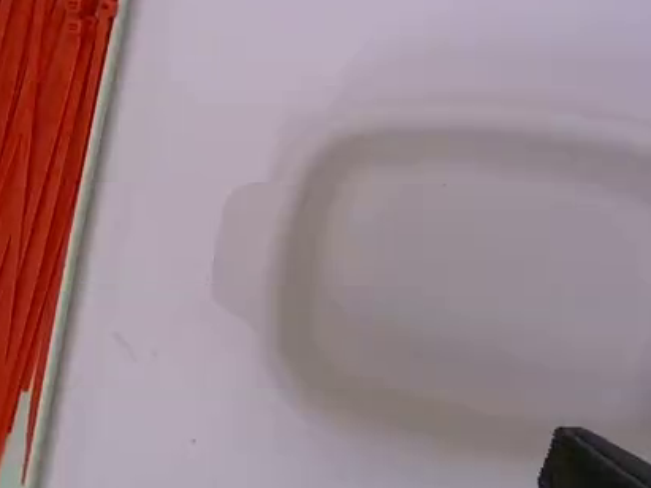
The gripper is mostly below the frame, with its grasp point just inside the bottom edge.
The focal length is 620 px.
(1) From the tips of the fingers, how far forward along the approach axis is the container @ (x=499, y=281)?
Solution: Something like 17.8cm.
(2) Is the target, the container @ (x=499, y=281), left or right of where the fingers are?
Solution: Right for the container @ (x=499, y=281).
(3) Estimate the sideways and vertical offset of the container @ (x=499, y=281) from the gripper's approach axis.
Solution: Shift 11.4cm to the right and 6.8cm down.
